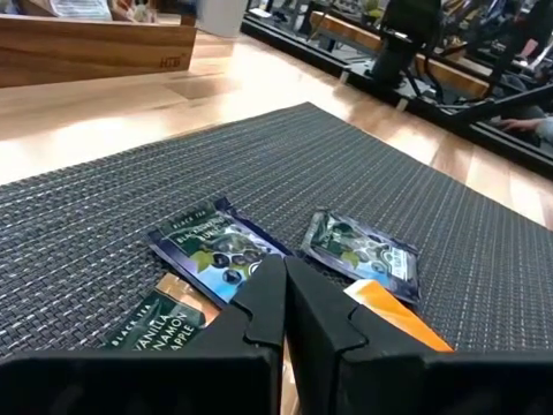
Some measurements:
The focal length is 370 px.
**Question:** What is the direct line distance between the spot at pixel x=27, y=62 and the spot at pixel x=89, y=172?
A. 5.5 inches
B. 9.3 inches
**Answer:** A

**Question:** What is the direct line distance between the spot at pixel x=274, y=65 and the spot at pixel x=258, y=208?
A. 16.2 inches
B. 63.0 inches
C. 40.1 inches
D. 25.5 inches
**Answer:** A

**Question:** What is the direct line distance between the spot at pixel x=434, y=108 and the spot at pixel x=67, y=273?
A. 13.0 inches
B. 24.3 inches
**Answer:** B

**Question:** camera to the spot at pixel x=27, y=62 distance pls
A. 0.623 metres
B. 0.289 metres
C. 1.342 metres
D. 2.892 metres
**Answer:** B

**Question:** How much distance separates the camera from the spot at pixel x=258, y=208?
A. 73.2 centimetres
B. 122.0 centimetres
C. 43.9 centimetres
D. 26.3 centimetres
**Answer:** D

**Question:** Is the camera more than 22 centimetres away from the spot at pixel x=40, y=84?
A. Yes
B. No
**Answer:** A

